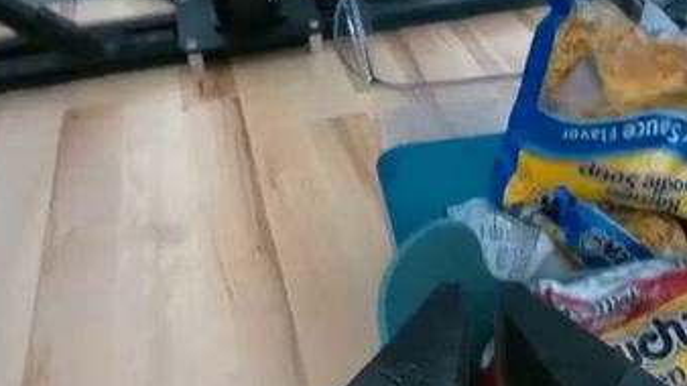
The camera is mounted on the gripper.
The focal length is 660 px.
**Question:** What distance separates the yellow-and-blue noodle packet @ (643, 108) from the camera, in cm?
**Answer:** Roughly 28.9cm.

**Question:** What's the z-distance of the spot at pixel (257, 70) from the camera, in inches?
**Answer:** 23.3in from the camera.

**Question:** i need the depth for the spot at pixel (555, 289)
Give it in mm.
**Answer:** The depth is 238mm.

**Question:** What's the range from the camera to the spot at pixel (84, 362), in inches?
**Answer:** Maybe 14.2in.

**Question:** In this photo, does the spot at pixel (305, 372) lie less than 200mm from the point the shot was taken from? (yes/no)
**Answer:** no

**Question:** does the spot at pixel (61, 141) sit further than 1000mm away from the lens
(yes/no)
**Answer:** no

